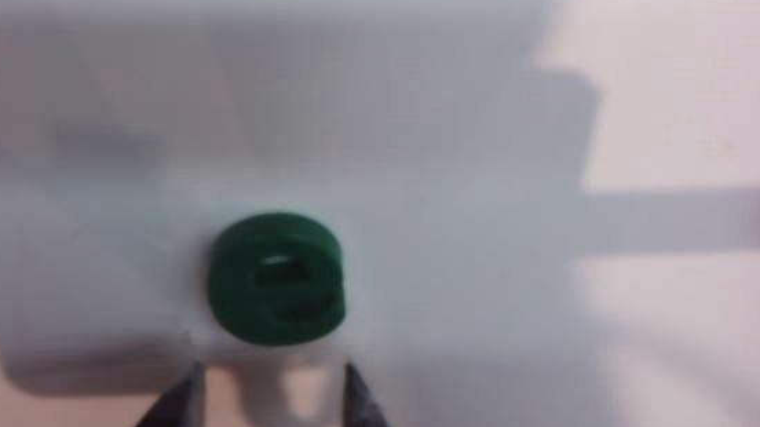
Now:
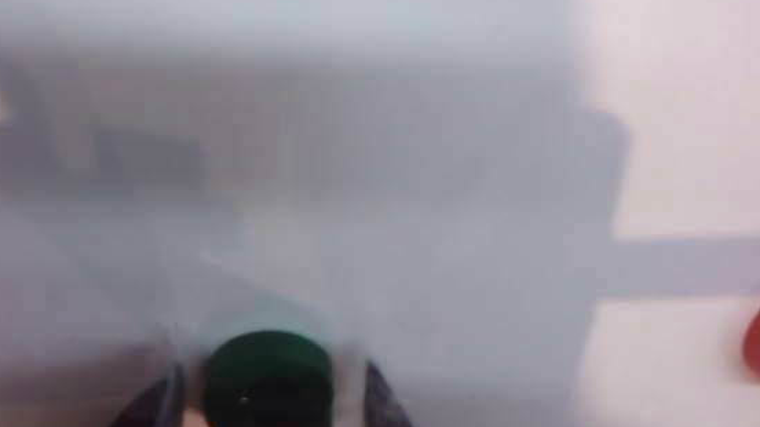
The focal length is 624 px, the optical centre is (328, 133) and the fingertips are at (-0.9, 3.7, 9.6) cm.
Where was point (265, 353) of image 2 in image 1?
[268, 233]
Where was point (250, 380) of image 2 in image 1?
[256, 260]
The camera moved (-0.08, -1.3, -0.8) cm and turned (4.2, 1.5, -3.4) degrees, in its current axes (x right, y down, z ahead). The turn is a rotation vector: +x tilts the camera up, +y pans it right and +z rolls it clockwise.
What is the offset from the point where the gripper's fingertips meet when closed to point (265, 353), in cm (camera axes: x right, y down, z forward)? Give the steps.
Same point in image 1: (268, 233)
Lens distortion: small
With the camera's turn undone = (268, 233) rotated by (-4.2, -1.5, 3.4) degrees = (243, 277)
Parallax in y = 277 − 353 = -76 px
Pixels from centre = 277 − 133 = 144 px
Depth = (focal length × move down − pixels from centre × move ahead) / parallax = (624 × (-1.3) − 144 × (-0.8)) / (-76) = (-811.2 − (-115.2)) / (-76) = -696 / (-76) = 9.2 cm
Right of the camera = (x − centre x) × depth / focal length = (265 − 328) × 9.2 / 624 = -0.9 cm
Down from the camera = (y − centre y) × depth / focal length = (353 − 133) × 9.2 / 624 = 3.2 cm
From the fingertips = (right, down, depth) − fingertips = (-0.9, 3.2, 9.2) − (-0.9, 3.7, 9.6) = (0.0, -0.5, -0.4) cm
Would closing now pinch that exact spot? yes
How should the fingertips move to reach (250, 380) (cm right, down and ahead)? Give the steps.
Same point in image 1: (256, 260)
Lens distortion: small
With the camera's turn undone = (256, 260) rotated by (-4.2, -1.5, 3.4) degrees = (229, 304)
Parallax in y = 304 − 380 = -76 px
Pixels from centre = 304 − 133 = 171 px
Depth = (focal length × move down − pixels from centre × move ahead) / parallax = (624 × (-1.3) − 171 × (-0.8)) / (-76) = (-811.2 − (-136.8)) / (-76) = -674.4 / (-76) = 8.9 cm
Right of the camera = (x − centre x) × depth / focal length = (250 − 328) × 8.9 / 624 = -1.1 cm
Down from the camera = (y − centre y) × depth / focal length = (380 − 133) × 8.9 / 624 = 3.5 cm
From the fingertips = (right, down, depth) − fingertips = (-1.1, 3.5, 8.9) − (-0.9, 3.7, 9.6) = (-0.2, -0.2, -0.7) cm
Would closing now pinch that exact spot? yes
